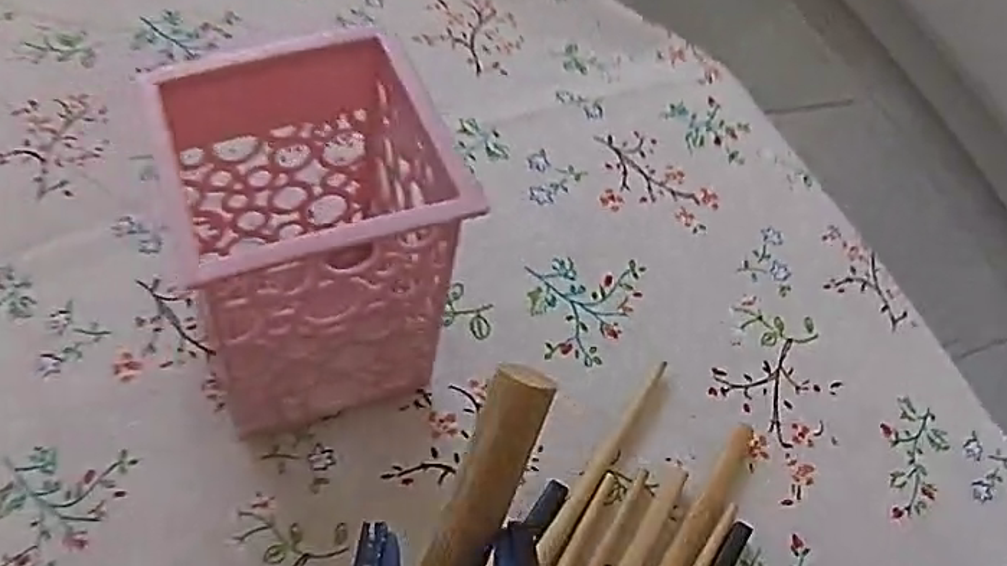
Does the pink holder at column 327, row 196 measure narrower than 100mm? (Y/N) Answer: Y.
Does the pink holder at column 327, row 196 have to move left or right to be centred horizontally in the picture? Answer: right
